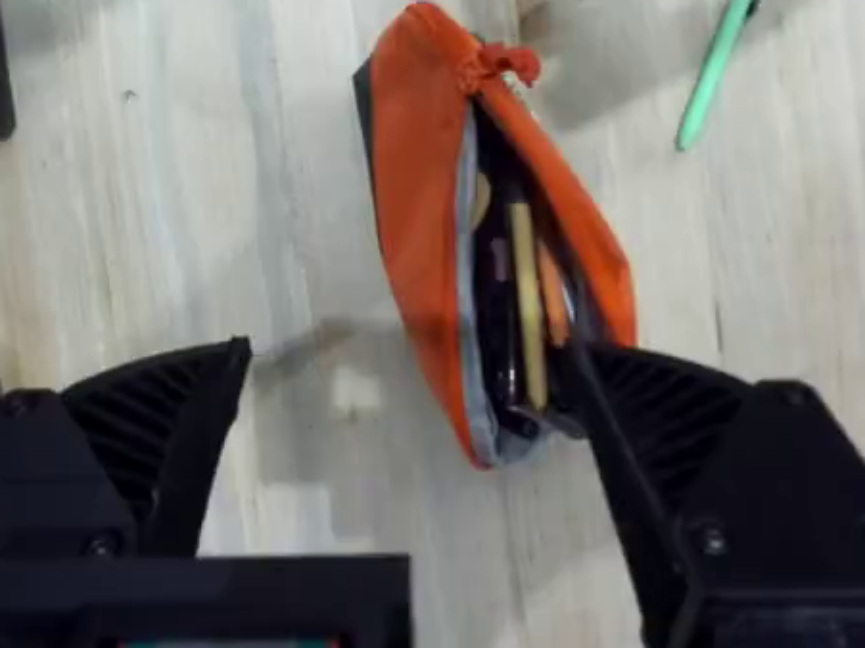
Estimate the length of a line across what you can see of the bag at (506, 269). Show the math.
True span ≈ 22.5 cm
Edges: (404, 10), (571, 435)
Apparent span = √((571 − 404)² + (435 − 10)²) = 457 px
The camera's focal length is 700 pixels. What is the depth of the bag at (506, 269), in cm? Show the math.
Distance from the camera = focal length × true span / apparent span = 700 × 22.5 / 457 = 34.5 cm
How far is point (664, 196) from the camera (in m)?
0.395
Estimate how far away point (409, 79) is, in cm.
33.2
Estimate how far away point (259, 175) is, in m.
0.396
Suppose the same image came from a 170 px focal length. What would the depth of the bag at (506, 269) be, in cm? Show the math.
Distance from the camera = focal length × true span / apparent span = 170 × 22.5 / 457 = 8.4 cm
